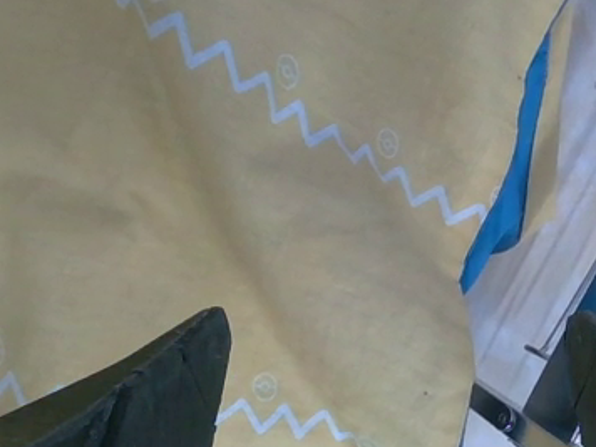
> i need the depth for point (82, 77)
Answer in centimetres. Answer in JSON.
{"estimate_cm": 21.9}
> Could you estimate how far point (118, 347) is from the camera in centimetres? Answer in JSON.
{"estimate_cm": 22.8}
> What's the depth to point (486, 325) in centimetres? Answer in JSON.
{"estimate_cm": 29.4}
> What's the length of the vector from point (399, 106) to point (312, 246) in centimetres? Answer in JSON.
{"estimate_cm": 7.0}
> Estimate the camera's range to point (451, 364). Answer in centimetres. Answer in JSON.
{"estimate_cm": 22.6}
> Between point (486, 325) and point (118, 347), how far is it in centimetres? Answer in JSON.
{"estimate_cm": 16.1}
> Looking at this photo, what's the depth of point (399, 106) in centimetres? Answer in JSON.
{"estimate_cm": 24.8}
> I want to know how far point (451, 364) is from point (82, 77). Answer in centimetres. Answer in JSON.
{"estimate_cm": 15.5}
